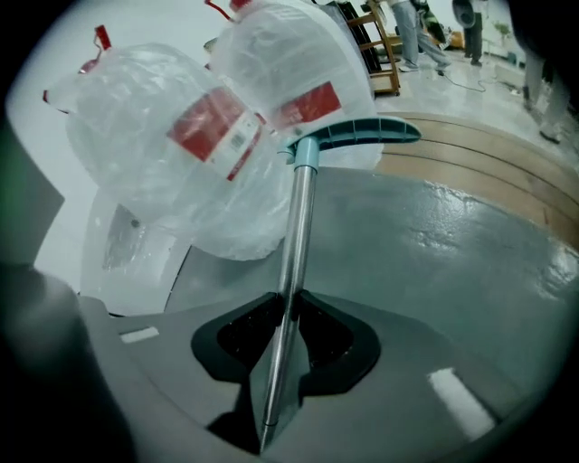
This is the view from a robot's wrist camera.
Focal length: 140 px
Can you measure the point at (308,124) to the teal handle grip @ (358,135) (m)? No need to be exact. 0.19 m
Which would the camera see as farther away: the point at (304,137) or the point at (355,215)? the point at (355,215)
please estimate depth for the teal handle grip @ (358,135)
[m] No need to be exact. 0.10 m
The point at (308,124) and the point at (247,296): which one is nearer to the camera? the point at (308,124)
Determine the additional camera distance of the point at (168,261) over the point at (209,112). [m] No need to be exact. 0.43 m
